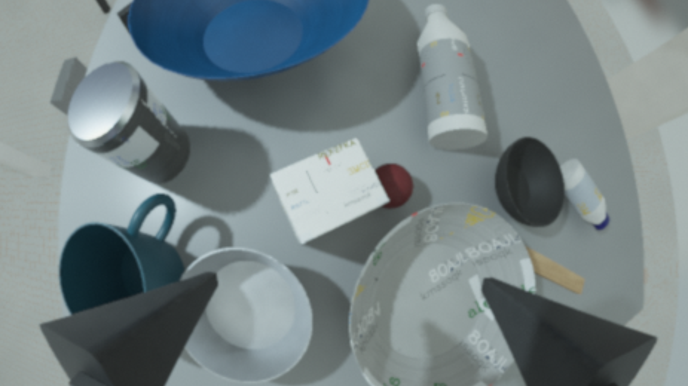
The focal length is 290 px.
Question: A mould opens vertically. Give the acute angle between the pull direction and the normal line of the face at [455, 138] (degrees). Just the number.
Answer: 90

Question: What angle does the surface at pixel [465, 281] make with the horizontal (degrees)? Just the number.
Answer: 0

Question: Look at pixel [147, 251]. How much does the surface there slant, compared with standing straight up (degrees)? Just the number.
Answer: 2

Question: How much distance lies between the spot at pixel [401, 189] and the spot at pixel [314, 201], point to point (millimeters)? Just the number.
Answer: 85

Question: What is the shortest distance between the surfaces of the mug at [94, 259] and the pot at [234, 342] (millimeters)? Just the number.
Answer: 5

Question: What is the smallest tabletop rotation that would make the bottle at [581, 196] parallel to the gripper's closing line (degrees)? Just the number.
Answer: 40

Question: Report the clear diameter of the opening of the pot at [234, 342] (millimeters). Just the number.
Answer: 108

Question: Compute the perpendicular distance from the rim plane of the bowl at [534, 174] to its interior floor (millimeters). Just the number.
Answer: 43

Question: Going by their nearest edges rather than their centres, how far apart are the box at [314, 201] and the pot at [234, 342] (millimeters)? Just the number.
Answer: 21

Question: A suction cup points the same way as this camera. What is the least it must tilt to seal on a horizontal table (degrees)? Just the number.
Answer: 14

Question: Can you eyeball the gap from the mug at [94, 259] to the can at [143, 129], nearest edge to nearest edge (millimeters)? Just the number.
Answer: 26

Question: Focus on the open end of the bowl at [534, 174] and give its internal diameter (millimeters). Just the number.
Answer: 100

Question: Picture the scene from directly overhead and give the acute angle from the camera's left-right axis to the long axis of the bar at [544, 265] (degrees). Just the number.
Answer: 25

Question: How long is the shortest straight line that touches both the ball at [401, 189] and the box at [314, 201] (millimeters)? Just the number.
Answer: 6

